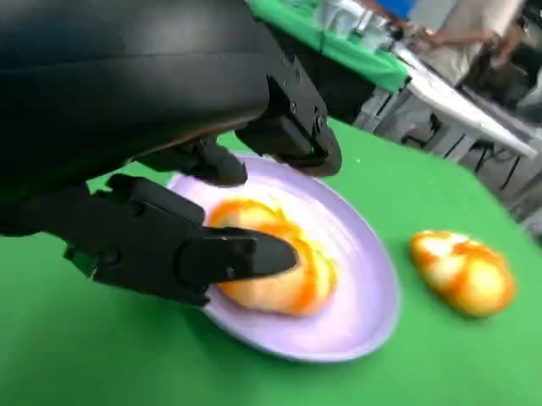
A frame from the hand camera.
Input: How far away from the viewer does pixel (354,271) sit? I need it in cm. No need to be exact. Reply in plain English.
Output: The camera sees pixel (354,271) at a depth of 29 cm.
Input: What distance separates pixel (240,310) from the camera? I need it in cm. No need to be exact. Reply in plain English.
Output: The distance between the lens and pixel (240,310) is 21 cm.
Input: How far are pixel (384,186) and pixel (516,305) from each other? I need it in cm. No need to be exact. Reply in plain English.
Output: The distance from pixel (384,186) to pixel (516,305) is 22 cm.
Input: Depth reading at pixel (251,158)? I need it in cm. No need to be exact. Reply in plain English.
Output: In camera coordinates, pixel (251,158) has a depth of 32 cm.
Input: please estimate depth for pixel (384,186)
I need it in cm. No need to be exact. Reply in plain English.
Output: Pixel (384,186) is at a depth of 50 cm.
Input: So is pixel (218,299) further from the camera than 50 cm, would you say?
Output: No.
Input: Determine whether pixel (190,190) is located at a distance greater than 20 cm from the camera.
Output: Yes.
